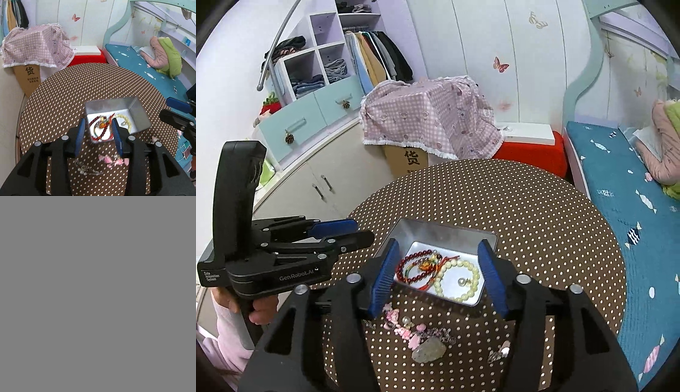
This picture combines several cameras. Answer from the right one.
Prompt: Let me know the depth of the cloudy grey stone pendant near (x=429, y=349). Tell me briefly.
Response: Close to 17.1 centimeters.

Prompt: From the camera's point of view, is point (x=449, y=92) or the single pearl earring near (x=463, y=282) farther away? Answer in a sentence.
Response: Point (x=449, y=92) is farther.

Prompt: Camera-to-point (x=477, y=180) range? Tell me briefly.
Response: 40.8 centimeters, roughly.

Prompt: Which is nearer to the camera, would you say: point (x=535, y=258) or point (x=318, y=65)? Answer in a sentence.
Response: Point (x=535, y=258) is nearer the lens.

